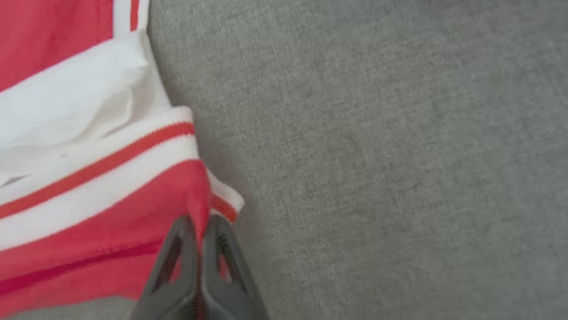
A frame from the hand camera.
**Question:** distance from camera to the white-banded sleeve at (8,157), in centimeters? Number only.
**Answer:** 13.7

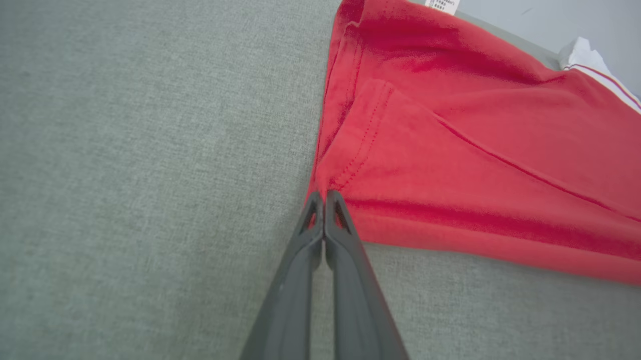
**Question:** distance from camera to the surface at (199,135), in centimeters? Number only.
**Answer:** 12.2

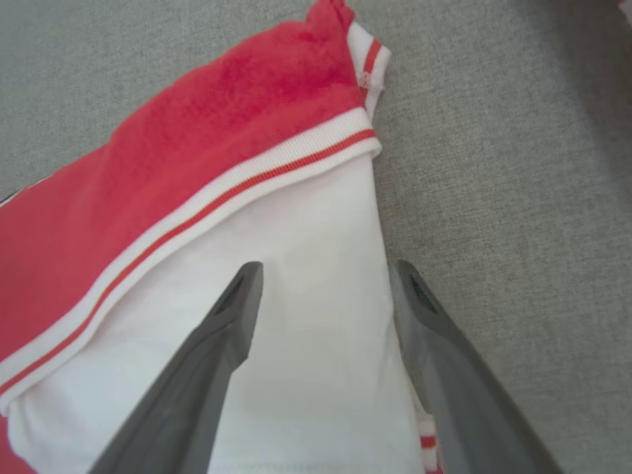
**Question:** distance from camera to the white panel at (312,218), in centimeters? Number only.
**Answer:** 11.0

